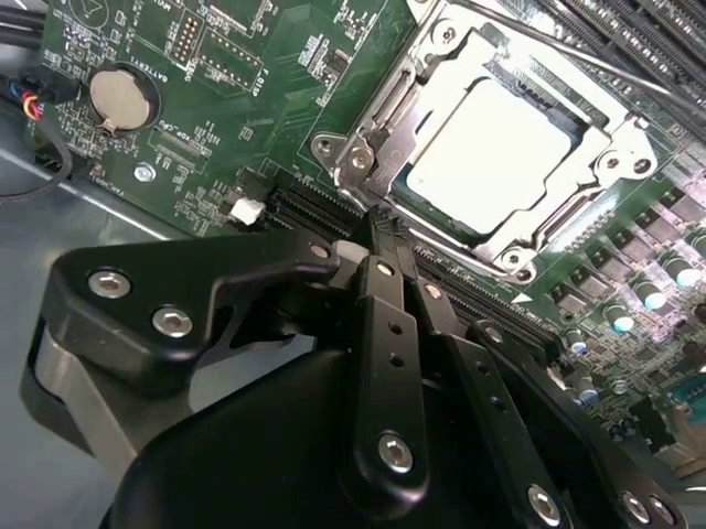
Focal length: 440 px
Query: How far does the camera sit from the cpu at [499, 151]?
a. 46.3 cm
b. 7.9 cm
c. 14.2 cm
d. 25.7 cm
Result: c
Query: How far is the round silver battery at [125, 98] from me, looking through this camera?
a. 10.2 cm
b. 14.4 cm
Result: b
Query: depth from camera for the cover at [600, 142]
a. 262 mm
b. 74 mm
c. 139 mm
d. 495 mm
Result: c
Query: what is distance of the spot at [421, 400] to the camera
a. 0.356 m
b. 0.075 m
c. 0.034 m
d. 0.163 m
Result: b
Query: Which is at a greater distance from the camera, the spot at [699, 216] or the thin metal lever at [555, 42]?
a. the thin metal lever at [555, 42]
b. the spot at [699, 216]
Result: b
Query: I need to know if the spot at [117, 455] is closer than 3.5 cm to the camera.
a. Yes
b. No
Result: b
